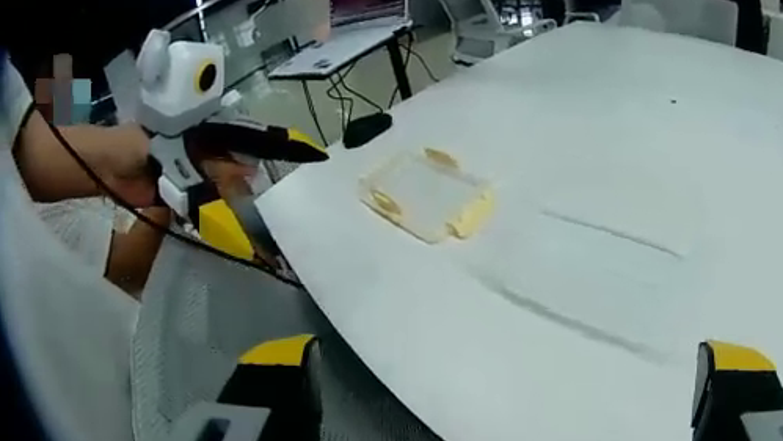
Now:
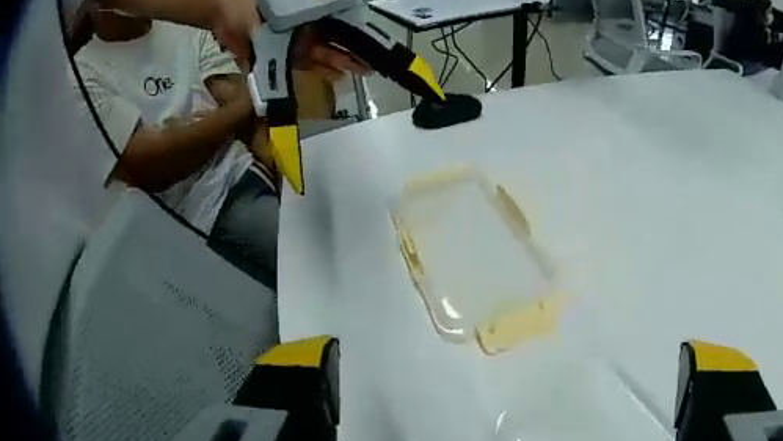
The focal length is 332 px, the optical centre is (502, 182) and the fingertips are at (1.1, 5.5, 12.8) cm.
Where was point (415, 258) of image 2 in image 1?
[392, 206]
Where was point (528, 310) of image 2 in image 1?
[476, 202]
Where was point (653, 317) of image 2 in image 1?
[568, 183]
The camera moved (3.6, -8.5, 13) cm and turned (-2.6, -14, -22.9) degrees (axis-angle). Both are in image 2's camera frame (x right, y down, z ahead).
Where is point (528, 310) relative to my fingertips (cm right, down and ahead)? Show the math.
Same point in image 1: (476, 202)
Lens distortion: small
With the camera's turn undone = (476, 202) rotated by (2.6, 14, 22.9) degrees = (553, 192)
Disparity in y = 192 - 310 = -118 px
Pixels from centre = 192 - 182 = 10 px
Depth = (focal length * move down - pixels from centre * move ahead) / disparity = (332 * (-8.5) - 10 * 13) / (-118) = (-2822 - 130) / (-118) = -2952 / (-118) = 25.0 cm
Right of the camera ≈ 2.1 cm
Down from the camera ≈ 10.1 cm
From the fingertips = (right, down, depth) - fingertips = (2.1, 10.1, 25.0) - (1.1, 5.5, 12.8) = (1.0, 4.6, 12.2) cm
Between the fingers? no
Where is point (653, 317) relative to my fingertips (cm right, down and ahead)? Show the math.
Same point in image 1: (568, 183)
Lens distortion: too large to triangulate
Depth by eye ≈ 23.6 cm
Right of the camera ≈ 12.4 cm
Down from the camera ≈ 11.1 cm
From the fingertips = (right, down, depth) - fingertips = (12.4, 11.1, 23.6) - (1.1, 5.5, 12.8) = (11.3, 5.6, 10.8) cm
Between the fingers? no
